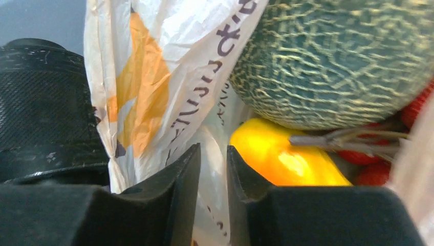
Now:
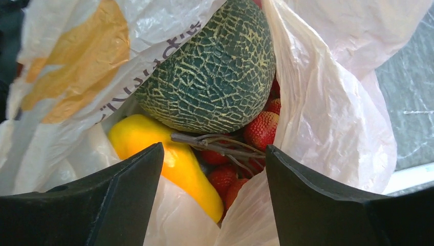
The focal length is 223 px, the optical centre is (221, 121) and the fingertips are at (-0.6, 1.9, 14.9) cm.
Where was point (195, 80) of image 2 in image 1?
[303, 66]
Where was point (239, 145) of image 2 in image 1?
[393, 137]
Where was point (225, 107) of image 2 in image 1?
[359, 91]
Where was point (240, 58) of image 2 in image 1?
[367, 10]
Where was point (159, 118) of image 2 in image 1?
[274, 120]
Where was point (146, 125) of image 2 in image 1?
[262, 130]
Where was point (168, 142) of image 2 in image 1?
[289, 147]
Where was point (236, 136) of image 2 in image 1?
[388, 125]
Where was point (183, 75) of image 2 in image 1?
[286, 64]
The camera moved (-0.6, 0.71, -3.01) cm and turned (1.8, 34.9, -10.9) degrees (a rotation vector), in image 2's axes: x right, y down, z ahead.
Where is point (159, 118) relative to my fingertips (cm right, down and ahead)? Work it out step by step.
In image 1: (274, 120)
Lens distortion: small
Corrected for the turn = (274, 120) rotated by (-1.8, -34.9, 10.9) degrees = (132, 124)
Parallax in x = 132 - 159 = -27 px
Pixels from centre = 132 - 221 = -89 px
Depth = (focal length * move right - pixels from centre * move ahead) / parallax = (223 * (-0.6) - (-89) * (-3.01)) / (-27) = (-133.8 - 267.89) / (-27) = -401.69 / (-27) = 14.9 cm
Right of the camera = (x - centre x) * depth / focal length = (159 - 221) * 14.9 / 223 = -4.1 cm
Down from the camera = (y - centre y) * depth / focal length = (118 - 121) * 14.9 / 223 = -0.2 cm
From the fingertips = (right, down, depth) - fingertips = (-4.1, -0.2, 14.9) - (-0.6, 1.9, 14.9) = (-3.5, -2.1, 0.0) cm
Between the fingers? no
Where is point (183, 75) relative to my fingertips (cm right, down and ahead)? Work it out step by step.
In image 1: (286, 64)
Lens distortion: small
Corrected for the turn = (286, 64) rotated by (-1.8, -34.9, 10.9) degrees = (156, 72)
Parallax in x = 156 - 183 = -27 px
Pixels from centre = 156 - 221 = -65 px
Depth = (focal length * move right - pixels from centre * move ahead) / parallax = (223 * (-0.6) - (-65) * (-3.01)) / (-27) = (-133.8 - 195.65) / (-27) = -329.45 / (-27) = 12.2 cm
Right of the camera = (x - centre x) * depth / focal length = (183 - 221) * 12.2 / 223 = -2.1 cm
Down from the camera = (y - centre y) * depth / focal length = (75 - 121) * 12.2 / 223 = -2.5 cm
From the fingertips = (right, down, depth) - fingertips = (-2.1, -2.5, 12.2) - (-0.6, 1.9, 14.9) = (-1.5, -4.4, -2.7) cm
Between the fingers? no
